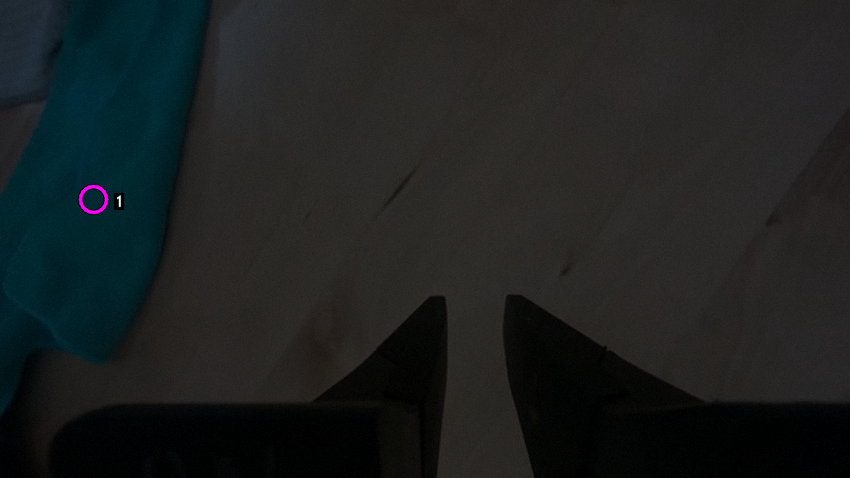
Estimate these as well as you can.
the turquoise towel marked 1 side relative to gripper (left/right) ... left
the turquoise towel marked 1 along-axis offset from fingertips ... 15.8 centimeters
